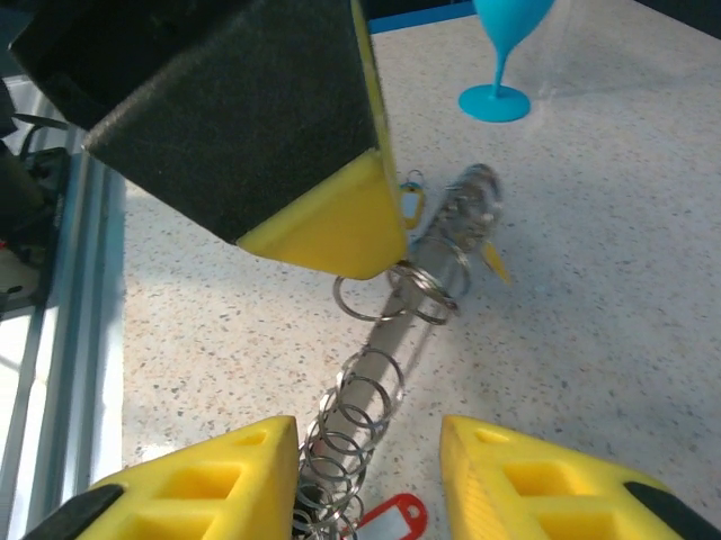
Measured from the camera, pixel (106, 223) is 379 millimeters away.
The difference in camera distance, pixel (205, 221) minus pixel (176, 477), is 20 millimeters.
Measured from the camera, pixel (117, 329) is 302 millimeters away.
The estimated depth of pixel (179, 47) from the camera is 77 millimeters.
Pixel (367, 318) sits 292 millimeters from the camera.
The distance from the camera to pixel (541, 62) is 522 millimeters.
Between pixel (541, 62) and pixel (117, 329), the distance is 529 millimeters.
